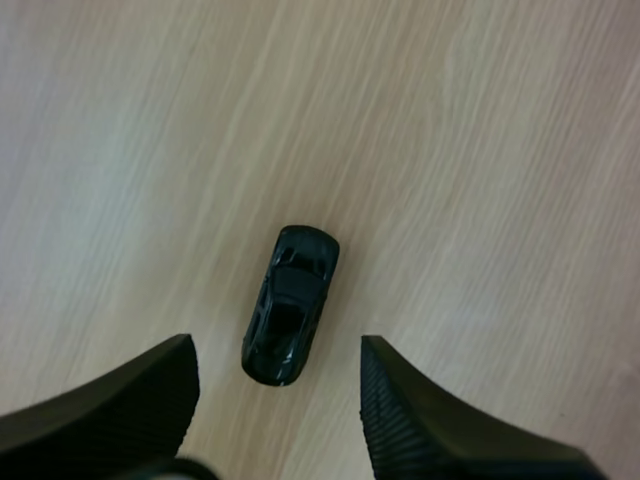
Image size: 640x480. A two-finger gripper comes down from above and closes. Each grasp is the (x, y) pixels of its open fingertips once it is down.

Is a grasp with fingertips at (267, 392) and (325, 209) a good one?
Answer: Yes

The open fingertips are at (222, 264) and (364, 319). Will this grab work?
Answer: Yes

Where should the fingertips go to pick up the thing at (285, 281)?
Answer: [[236, 283], [344, 318]]

